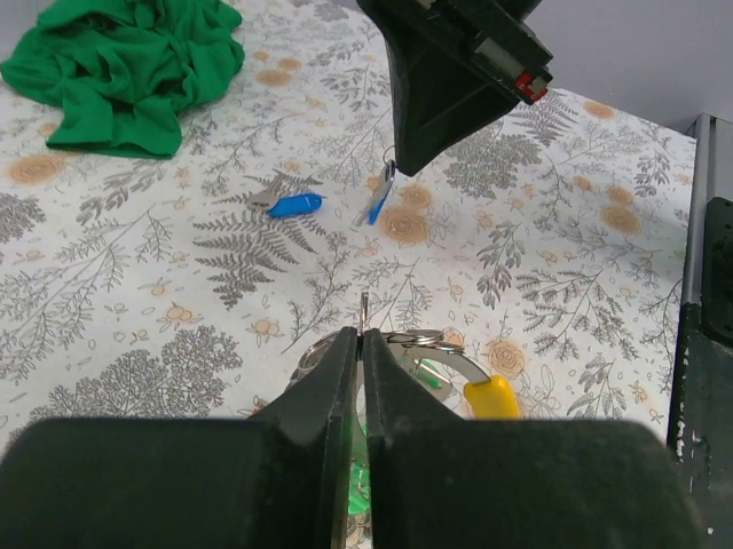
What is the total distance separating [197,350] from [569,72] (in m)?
0.635

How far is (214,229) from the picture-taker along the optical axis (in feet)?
1.161

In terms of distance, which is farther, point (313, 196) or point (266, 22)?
point (266, 22)

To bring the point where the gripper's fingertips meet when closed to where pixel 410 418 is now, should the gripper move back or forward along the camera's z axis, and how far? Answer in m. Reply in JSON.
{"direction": "back", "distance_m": 0.072}

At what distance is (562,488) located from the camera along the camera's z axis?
31 mm

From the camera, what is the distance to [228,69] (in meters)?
0.465

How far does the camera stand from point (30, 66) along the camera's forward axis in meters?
0.424

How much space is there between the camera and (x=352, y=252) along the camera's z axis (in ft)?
1.172

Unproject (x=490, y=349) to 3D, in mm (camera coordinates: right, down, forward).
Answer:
(86, 49, 317)

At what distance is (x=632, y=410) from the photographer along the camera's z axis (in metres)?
0.301

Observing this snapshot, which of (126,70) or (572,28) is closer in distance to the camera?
(126,70)

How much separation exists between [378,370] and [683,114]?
0.712 metres

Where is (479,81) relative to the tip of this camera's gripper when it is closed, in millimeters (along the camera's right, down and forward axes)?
(58, -116, 68)

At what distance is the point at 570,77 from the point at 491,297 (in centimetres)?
47.0

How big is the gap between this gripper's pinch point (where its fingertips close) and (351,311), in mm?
172

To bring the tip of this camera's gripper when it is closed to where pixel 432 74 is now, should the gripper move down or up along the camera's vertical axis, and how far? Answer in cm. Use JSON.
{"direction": "up", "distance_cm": 11.9}

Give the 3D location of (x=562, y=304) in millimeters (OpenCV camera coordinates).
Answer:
(153, 19, 352)

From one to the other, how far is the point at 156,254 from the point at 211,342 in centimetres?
9.0

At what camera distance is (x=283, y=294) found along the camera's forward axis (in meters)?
0.323

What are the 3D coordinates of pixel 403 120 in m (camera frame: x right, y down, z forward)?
(0.018, -0.085, 0.238)

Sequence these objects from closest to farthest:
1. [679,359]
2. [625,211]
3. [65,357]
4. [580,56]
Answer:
1. [65,357]
2. [679,359]
3. [625,211]
4. [580,56]

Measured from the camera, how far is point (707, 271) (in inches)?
15.27

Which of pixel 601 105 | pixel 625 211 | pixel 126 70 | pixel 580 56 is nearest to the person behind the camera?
pixel 126 70

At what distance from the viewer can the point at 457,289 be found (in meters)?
0.347

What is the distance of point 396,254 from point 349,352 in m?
0.250

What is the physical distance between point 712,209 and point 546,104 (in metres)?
0.226

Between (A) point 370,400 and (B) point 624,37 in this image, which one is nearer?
(A) point 370,400
